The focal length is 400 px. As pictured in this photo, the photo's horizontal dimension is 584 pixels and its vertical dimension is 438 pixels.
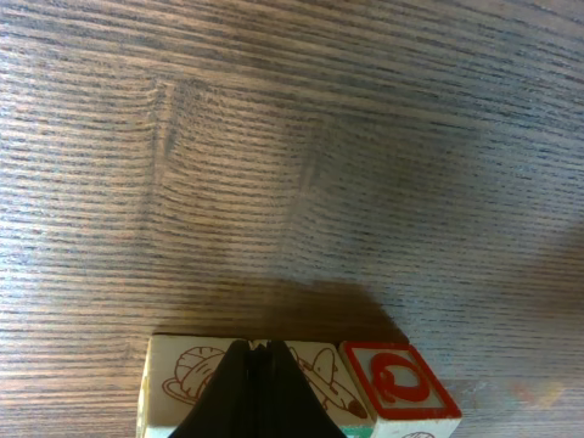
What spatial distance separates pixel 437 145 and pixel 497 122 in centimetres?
1.7

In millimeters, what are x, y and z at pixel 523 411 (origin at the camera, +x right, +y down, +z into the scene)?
(107, 89, 189)

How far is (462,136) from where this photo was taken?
108 millimetres

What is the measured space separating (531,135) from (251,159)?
3.10 inches

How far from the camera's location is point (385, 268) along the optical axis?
0.12 meters

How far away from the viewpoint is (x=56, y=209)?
0.289ft

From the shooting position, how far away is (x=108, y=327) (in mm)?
107

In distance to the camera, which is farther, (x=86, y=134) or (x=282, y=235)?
(x=282, y=235)

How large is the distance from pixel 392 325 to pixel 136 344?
0.272ft

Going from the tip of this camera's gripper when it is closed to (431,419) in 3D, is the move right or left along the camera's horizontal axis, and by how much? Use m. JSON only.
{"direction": "right", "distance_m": 0.047}

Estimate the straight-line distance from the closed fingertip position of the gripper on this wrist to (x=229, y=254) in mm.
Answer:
28

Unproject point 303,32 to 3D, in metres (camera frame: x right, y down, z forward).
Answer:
(0.002, -0.040, 0.085)

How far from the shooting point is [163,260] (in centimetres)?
10.2

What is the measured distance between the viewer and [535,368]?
173 millimetres

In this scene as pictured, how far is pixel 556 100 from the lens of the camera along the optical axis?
0.11 meters

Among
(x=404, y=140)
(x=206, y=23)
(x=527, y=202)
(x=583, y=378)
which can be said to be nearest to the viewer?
(x=206, y=23)

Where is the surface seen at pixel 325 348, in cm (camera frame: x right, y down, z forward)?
(1.0, 4.1, 12.7)

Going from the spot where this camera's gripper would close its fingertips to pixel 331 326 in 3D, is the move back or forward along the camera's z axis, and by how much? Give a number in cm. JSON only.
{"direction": "forward", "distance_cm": 3.5}

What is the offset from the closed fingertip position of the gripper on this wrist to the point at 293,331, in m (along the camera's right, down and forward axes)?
(0.008, 0.002, 0.031)

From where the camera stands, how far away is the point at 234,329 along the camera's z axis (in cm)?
11.9

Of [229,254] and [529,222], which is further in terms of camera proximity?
[529,222]

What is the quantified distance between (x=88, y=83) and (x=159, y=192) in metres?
0.03

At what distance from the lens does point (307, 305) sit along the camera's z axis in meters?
0.12

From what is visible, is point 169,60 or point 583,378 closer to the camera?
point 169,60

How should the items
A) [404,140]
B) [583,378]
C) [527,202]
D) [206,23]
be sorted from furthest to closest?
[583,378], [527,202], [404,140], [206,23]

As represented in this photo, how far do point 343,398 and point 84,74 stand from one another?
104 mm
